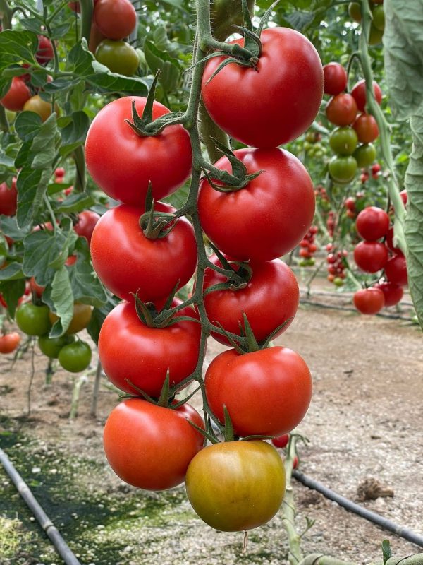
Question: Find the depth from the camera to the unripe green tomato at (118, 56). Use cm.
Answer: Around 132.2 centimeters.

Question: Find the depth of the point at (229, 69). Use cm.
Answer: Around 78.9 centimeters.

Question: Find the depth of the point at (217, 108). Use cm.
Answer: Around 79.7 centimeters.

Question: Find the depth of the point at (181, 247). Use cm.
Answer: Around 83.9 centimeters.

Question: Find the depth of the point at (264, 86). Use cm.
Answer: Around 78.5 centimeters.

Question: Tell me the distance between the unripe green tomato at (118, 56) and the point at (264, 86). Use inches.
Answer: I get 23.3 inches.

